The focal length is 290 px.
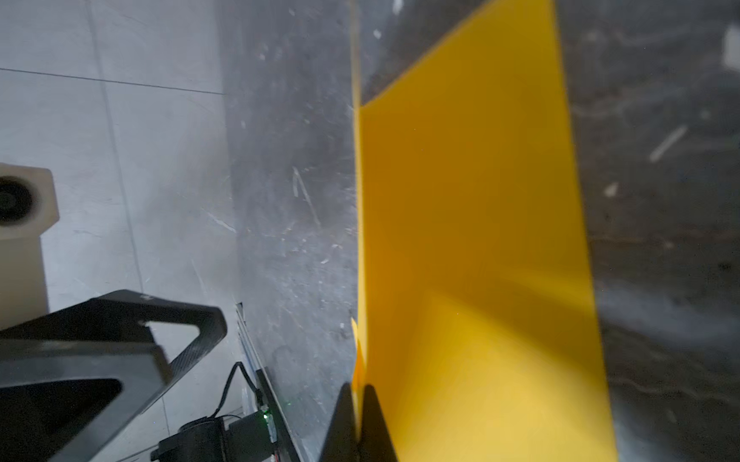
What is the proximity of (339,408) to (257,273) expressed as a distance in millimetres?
395

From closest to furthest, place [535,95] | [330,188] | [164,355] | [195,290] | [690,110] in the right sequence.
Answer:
[690,110] → [535,95] → [164,355] → [330,188] → [195,290]

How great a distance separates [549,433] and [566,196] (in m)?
0.07

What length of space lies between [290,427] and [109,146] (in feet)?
1.77

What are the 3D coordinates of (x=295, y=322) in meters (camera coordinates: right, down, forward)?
(-0.081, 0.093, 0.307)

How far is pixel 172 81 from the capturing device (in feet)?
1.72

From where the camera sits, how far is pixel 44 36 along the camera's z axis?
0.42 meters

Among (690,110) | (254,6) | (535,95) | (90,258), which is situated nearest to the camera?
(690,110)

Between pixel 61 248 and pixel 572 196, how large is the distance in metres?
0.73

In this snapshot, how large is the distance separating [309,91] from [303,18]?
1.84 inches

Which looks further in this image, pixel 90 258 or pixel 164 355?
pixel 90 258

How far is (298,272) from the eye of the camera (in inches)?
11.04

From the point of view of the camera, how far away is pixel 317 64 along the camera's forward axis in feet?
0.64

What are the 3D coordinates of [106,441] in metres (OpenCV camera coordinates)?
(-0.098, 0.073, 0.101)

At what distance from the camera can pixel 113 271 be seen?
537 millimetres

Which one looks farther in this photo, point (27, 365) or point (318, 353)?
point (318, 353)

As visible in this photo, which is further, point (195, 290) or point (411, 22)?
point (195, 290)

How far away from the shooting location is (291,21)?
0.22 metres

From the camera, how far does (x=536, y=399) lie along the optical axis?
0.09 m

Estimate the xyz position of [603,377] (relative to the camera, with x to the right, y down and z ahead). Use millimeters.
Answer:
(64, 37, 80)

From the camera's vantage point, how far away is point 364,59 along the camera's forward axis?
152mm

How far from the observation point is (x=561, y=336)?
86 millimetres

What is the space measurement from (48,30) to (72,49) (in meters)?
0.03
